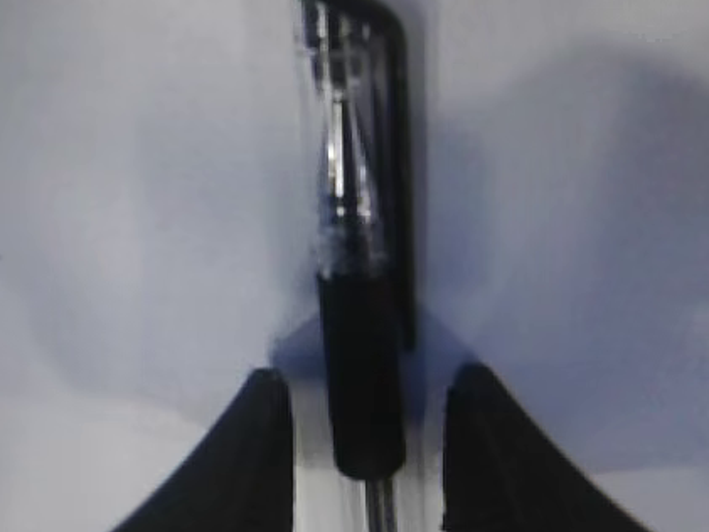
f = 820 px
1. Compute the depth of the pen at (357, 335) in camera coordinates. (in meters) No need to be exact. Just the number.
0.11
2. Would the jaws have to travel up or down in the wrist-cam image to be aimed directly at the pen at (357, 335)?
up
